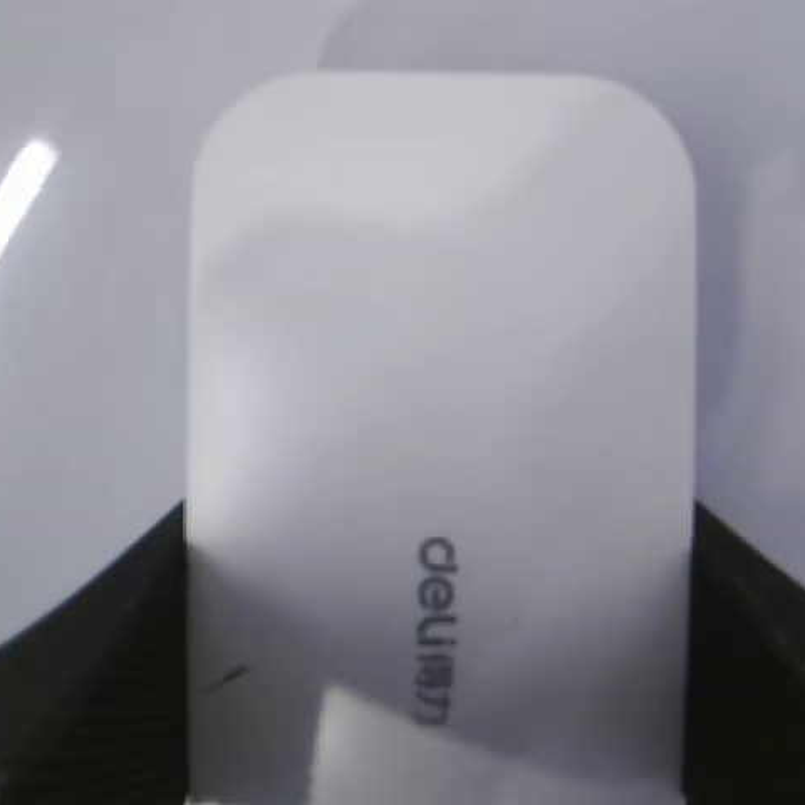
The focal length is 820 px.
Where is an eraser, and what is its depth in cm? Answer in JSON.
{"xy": [438, 418], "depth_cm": 9.4}
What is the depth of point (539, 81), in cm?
9.4
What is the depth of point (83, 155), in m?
0.135
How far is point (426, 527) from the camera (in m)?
0.095
